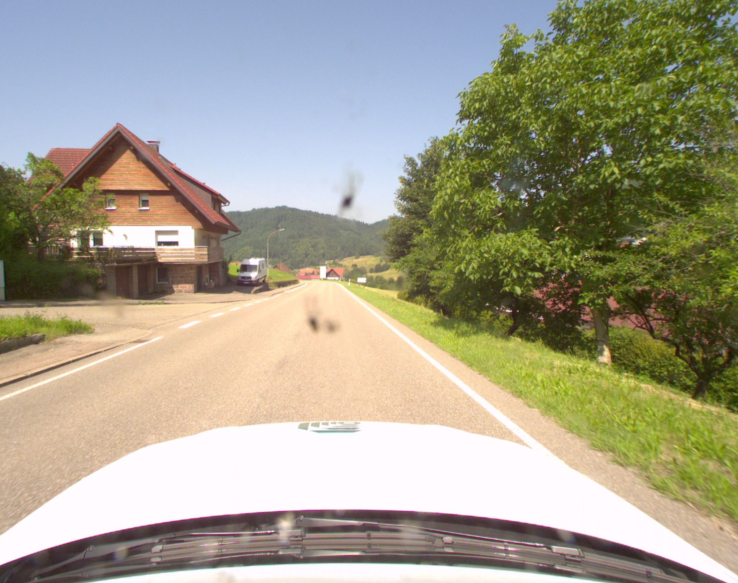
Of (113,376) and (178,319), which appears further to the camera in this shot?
(178,319)

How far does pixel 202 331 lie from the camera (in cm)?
1044

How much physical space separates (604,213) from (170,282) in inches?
1043

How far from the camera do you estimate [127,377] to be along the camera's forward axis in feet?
18.5

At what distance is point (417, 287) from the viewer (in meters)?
22.6

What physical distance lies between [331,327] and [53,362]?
21.8 feet

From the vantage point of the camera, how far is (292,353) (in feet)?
24.7

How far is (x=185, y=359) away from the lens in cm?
696

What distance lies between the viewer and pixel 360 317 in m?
14.2

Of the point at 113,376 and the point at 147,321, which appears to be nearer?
the point at 113,376

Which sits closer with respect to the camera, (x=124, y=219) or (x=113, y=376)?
(x=113, y=376)

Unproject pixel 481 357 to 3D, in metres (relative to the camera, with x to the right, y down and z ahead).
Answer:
(1.88, 1.10, 6.93)

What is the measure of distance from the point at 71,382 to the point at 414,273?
19098 mm

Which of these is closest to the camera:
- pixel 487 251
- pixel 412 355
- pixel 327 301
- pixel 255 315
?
pixel 412 355

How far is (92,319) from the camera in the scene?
35.2ft

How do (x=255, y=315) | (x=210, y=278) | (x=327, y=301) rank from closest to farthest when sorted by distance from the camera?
(x=255, y=315) → (x=327, y=301) → (x=210, y=278)

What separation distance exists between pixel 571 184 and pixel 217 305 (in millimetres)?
15887

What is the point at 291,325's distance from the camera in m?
11.6

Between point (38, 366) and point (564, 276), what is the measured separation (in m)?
11.6

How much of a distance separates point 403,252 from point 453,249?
1589cm

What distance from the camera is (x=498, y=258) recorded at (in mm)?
9032

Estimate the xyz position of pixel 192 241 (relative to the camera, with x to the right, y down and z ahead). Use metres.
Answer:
(-13.04, -3.61, 26.76)

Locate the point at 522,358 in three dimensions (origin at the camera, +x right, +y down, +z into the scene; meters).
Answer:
(2.46, 1.07, 6.67)
